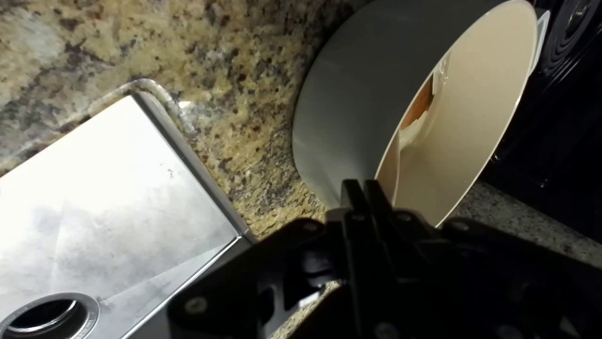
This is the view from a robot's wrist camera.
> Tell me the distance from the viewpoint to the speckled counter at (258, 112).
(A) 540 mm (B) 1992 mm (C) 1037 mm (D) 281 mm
D
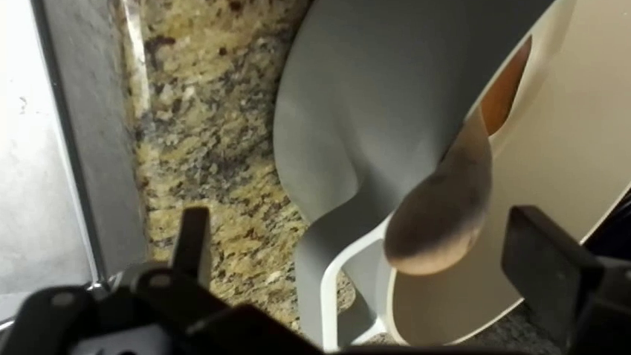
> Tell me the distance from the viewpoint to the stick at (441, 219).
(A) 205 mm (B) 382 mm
A
